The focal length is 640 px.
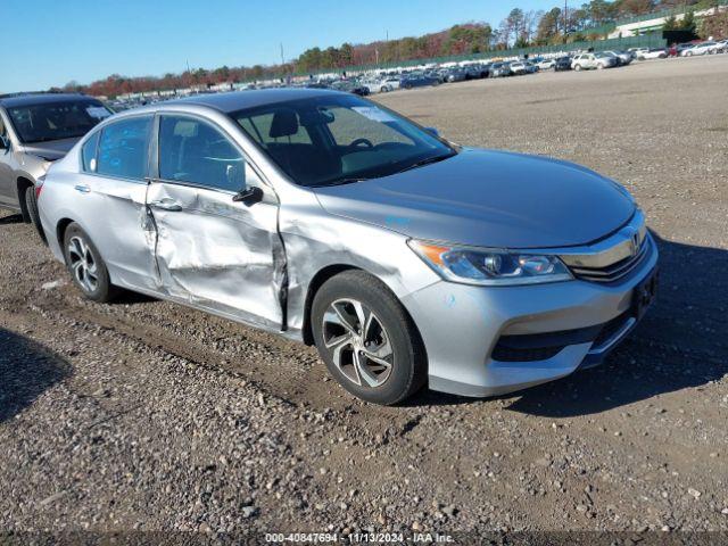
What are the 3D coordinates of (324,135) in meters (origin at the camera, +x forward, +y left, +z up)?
(4.41, 0.27, 0.94)

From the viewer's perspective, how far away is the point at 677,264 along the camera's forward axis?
530 cm

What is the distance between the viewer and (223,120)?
13.8ft

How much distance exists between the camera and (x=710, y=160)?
371 inches

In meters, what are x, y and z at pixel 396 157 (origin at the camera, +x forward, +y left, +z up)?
(4.34, -0.22, 0.78)

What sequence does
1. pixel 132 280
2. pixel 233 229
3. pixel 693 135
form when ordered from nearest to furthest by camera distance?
1. pixel 233 229
2. pixel 132 280
3. pixel 693 135

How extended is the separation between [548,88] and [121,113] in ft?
112

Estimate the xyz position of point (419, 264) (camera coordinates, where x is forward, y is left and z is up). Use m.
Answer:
(3.13, -0.27, 0.04)

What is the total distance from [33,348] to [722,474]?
14.8 feet

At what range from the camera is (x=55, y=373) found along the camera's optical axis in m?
4.37

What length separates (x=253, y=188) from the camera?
384 cm

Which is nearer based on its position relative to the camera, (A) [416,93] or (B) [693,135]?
(B) [693,135]

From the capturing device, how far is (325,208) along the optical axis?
3578mm

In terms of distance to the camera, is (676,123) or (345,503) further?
(676,123)

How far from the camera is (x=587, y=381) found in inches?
144

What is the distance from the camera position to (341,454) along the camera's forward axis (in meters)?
3.24

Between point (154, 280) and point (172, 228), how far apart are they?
0.55 m

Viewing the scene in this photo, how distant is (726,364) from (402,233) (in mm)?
2074

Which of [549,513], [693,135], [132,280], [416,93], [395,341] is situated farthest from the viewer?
[416,93]

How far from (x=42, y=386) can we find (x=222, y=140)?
1982 mm

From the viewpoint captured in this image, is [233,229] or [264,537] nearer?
[264,537]

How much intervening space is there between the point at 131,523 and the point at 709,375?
10.2 ft

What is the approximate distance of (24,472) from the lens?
3.30 m
